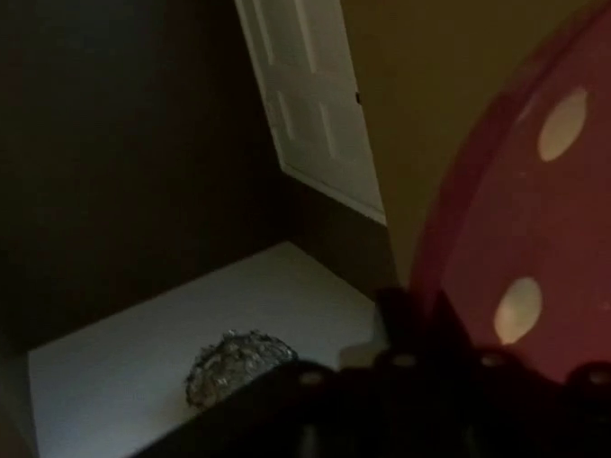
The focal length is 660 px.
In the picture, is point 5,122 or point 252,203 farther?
point 252,203

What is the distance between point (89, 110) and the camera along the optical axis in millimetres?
1551

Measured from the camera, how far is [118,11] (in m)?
1.522

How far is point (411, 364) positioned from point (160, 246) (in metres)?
1.668

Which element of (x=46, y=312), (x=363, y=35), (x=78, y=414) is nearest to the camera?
(x=363, y=35)

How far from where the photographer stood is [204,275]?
5.981 feet

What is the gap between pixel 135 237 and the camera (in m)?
1.702

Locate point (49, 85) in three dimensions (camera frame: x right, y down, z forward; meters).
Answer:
(-0.578, -0.323, 1.492)

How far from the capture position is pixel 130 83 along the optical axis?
1579mm

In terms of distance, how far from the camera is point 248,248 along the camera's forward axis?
187.6 cm

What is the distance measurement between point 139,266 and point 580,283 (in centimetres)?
162.2

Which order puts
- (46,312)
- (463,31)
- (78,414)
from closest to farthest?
(463,31), (78,414), (46,312)

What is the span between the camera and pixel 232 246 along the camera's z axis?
6.061 ft

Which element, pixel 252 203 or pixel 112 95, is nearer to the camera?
pixel 112 95

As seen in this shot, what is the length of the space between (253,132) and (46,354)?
2.555 feet

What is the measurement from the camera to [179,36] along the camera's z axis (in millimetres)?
1601

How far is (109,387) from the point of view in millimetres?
1467

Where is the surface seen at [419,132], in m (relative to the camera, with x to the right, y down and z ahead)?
(0.119, -0.100, 0.700)

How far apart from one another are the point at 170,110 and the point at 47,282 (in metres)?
0.528

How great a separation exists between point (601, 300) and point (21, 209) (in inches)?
60.80

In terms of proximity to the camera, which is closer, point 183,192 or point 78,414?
point 78,414

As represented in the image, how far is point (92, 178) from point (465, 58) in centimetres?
120.8

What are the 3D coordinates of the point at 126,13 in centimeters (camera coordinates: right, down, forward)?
(-41.2, -49.3, 152.9)
